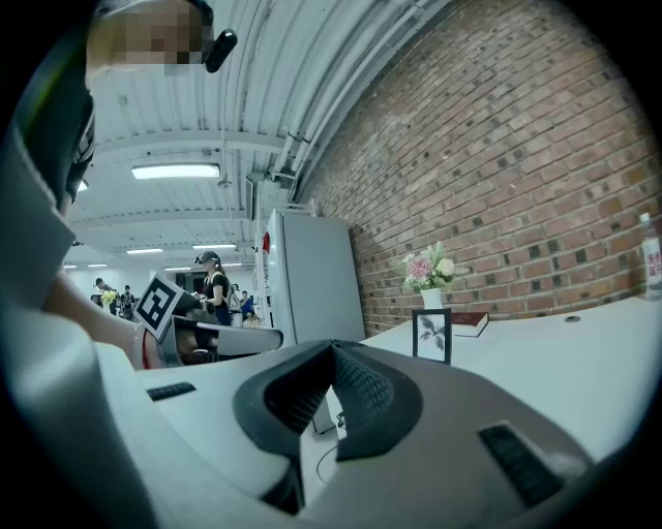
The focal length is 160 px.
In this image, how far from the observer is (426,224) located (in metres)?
0.70

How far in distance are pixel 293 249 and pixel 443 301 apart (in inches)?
33.86

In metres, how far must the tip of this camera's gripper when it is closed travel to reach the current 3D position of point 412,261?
0.36

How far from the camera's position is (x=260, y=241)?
1.34 m

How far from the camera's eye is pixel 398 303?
867mm

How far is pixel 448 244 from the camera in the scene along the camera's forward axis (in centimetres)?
60.7

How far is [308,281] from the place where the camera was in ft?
3.06

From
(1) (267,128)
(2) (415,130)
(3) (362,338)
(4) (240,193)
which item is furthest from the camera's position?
(4) (240,193)

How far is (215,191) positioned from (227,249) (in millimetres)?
1624

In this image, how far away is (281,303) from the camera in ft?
2.85

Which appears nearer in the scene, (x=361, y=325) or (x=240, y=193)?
(x=361, y=325)

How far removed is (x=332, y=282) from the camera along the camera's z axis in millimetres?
1008

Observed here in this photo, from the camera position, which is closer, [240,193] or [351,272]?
[351,272]

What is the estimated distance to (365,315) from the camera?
44.71 inches

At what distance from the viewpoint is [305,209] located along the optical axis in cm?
174.5

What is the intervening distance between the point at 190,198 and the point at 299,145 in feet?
7.99

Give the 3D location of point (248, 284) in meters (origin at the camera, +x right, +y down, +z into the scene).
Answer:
(-2.014, 0.623, 3.535)

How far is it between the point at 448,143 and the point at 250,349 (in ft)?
3.25

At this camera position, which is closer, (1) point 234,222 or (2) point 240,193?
(2) point 240,193

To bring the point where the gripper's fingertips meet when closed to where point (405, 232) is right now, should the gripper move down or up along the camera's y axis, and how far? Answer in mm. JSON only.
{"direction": "up", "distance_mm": 201}

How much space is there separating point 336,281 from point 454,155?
96.2cm

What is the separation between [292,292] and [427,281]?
70.3 cm

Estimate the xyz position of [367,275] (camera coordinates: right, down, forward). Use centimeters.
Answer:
(26.8, 11.6, 110.5)

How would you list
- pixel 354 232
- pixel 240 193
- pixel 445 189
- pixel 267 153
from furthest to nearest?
pixel 240 193, pixel 267 153, pixel 354 232, pixel 445 189

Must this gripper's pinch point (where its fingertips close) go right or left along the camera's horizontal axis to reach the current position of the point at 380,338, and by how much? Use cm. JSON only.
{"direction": "right", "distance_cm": 22.6}

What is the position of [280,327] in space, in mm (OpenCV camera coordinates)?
(-332, 451, 958)

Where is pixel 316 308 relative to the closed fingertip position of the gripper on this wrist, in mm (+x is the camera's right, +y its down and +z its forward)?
(-82, 245, 808)
